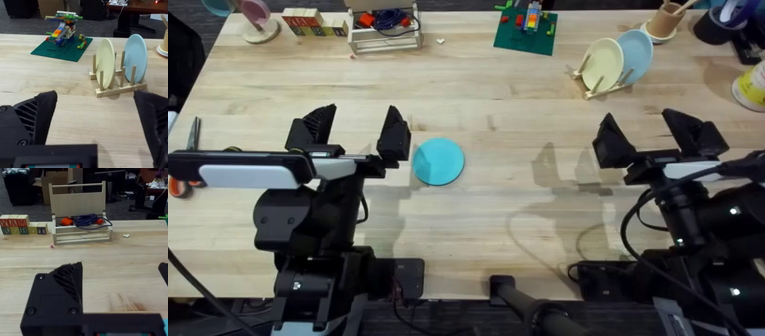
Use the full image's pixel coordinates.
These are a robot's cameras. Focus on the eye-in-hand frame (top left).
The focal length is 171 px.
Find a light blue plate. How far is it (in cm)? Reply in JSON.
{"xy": [135, 57], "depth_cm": 39.5}
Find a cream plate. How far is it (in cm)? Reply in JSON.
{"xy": [105, 57], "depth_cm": 38.4}
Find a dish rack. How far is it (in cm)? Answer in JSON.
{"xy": [121, 87], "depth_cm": 40.4}
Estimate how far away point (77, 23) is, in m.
3.072
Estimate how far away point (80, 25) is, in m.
2.997
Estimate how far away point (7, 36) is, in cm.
64.7
